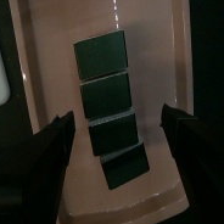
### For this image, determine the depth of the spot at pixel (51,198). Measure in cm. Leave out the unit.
10.8

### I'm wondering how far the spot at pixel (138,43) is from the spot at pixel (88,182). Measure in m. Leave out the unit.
0.119

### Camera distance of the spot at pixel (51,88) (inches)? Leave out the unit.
7.1

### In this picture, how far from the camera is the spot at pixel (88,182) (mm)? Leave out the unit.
205

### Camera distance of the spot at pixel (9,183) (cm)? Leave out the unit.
7.2

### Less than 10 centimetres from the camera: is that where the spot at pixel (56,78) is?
No

